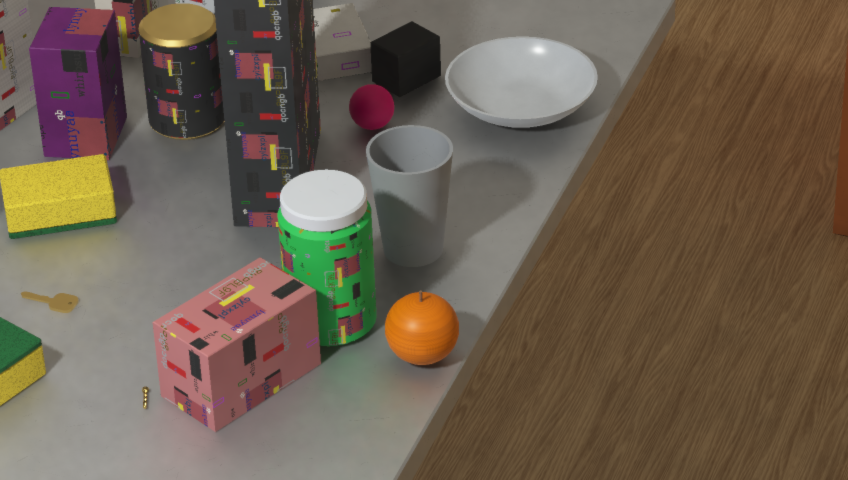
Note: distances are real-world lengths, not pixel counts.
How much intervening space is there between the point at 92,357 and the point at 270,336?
0.177m

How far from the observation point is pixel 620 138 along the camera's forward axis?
3.571 meters

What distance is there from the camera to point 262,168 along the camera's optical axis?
2.319m

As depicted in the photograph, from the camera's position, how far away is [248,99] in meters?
2.277

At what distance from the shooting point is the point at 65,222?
2.355 metres

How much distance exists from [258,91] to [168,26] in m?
0.197

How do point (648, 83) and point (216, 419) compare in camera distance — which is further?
point (648, 83)

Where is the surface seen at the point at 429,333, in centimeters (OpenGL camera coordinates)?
(0.5, -7.7, -215.7)

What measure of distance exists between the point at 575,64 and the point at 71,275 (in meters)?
0.540

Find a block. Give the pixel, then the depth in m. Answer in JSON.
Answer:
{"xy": [405, 58], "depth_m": 2.502}

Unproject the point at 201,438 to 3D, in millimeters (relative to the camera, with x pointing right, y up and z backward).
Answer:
(-180, -161, -2126)

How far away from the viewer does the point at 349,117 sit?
2.498 m

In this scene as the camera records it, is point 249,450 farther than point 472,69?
No

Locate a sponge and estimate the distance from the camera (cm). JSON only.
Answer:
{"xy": [58, 196], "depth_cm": 234.3}

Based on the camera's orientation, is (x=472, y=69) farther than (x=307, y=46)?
Yes

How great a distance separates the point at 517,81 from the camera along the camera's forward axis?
2.533 metres

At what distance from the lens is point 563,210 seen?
240.4 centimetres

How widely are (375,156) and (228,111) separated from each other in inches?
5.28

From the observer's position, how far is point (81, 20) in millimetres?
2423
